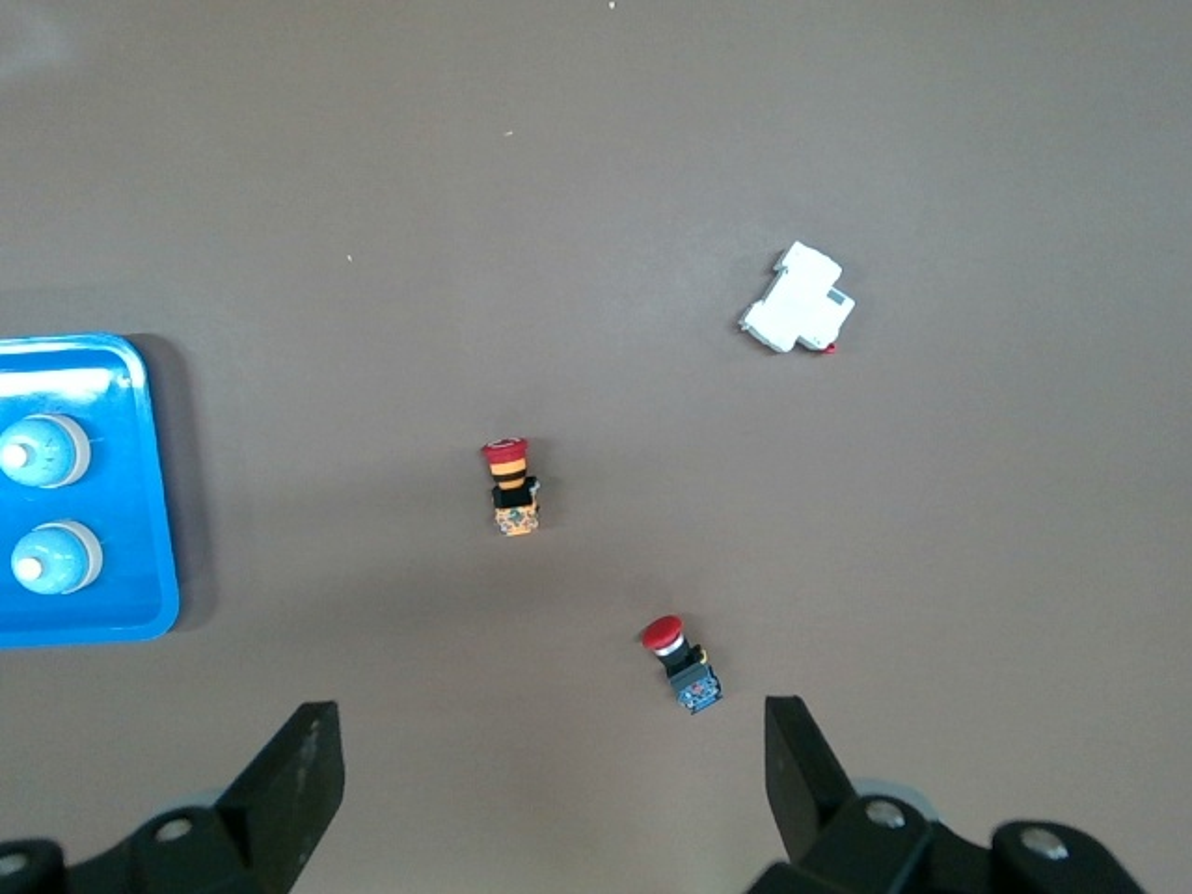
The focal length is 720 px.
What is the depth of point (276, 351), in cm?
61.0
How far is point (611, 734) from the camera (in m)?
0.648
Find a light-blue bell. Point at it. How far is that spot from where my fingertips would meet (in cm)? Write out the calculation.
Where the fingertips would meet: pixel (552, 712), depth ≈ 16.4 cm
Light-blue bell: pixel (43, 447), depth ≈ 59.1 cm
Forward = object depth − fingertip depth = 59.1 − 16.4 = 42.7 cm
Right of the fingertips ≈ -45.0 cm
Down from the fingertips ≈ -6.1 cm
Straight-line distance = √(forward² + right² + down²) = √(42.7² + (-45.0)² + (-6.1)²) = 62.3 cm
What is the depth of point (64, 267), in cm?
60.5
